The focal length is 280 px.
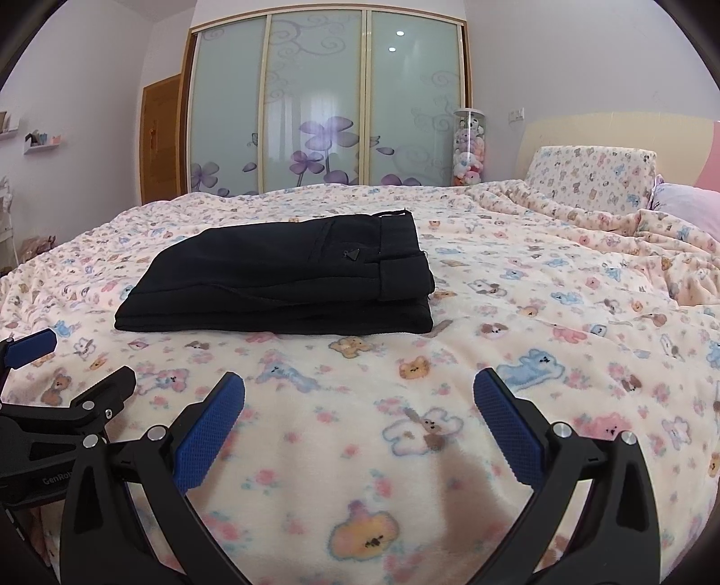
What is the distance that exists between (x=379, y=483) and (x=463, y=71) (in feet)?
8.924

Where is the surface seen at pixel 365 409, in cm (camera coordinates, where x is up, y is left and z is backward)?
(-6.0, -0.3, -13.4)

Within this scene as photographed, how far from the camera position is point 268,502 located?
0.080m

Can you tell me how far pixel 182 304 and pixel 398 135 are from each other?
2232 millimetres

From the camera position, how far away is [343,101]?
1.837 m

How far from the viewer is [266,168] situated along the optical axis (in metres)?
2.032

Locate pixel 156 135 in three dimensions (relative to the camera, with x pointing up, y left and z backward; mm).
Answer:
(1806, 2325, -2155)

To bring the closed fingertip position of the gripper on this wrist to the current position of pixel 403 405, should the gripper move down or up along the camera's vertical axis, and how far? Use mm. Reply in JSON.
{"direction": "down", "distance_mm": 23}

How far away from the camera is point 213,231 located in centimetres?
34.1

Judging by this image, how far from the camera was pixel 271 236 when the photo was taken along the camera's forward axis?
1.058 ft

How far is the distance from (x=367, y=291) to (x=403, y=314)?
0.037 m

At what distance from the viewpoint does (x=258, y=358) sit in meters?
0.179

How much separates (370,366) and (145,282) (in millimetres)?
259

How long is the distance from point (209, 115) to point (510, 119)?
236.4 centimetres

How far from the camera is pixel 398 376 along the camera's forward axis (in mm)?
175

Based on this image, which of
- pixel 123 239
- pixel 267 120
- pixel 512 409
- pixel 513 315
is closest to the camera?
pixel 512 409

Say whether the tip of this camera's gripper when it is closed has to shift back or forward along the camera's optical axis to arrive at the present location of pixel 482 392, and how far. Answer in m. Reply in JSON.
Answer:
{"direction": "back", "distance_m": 0.027}

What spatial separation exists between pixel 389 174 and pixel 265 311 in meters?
2.156

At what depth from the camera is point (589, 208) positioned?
637 mm

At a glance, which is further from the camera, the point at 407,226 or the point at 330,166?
the point at 330,166

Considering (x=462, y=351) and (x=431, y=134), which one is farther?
(x=431, y=134)

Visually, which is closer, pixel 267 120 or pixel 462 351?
pixel 462 351

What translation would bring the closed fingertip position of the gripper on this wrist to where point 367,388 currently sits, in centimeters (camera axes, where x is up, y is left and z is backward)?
(-2.0, -0.4, -2.7)

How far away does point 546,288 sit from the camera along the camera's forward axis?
27.9cm

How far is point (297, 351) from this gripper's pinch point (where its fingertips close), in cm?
8.4

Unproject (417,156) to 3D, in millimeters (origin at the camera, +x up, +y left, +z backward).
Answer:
(1114, -477, -2054)

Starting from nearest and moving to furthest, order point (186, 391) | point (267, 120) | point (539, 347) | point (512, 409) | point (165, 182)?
point (512, 409) → point (186, 391) → point (539, 347) → point (267, 120) → point (165, 182)
